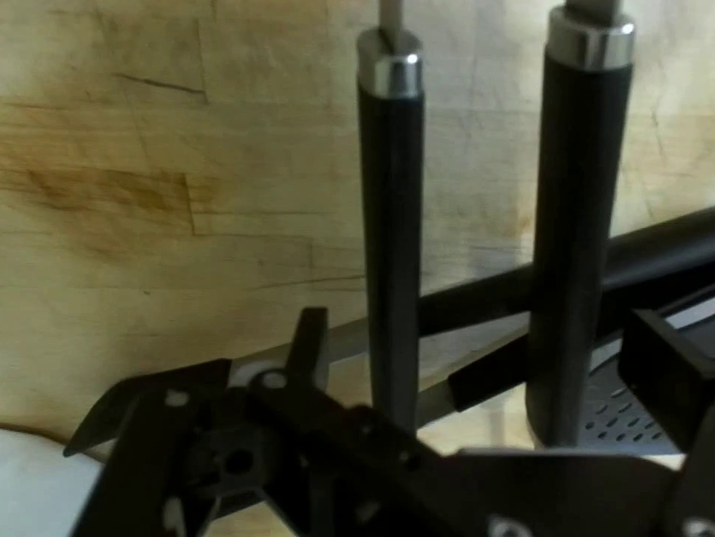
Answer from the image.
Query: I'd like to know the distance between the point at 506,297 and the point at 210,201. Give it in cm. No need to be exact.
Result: 11 cm
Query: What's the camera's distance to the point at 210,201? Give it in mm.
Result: 183 mm
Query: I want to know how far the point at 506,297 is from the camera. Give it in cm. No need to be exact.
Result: 19 cm
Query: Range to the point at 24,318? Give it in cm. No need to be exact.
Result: 21 cm
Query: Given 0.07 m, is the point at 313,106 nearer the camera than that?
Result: Nope
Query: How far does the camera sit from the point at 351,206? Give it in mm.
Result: 186 mm
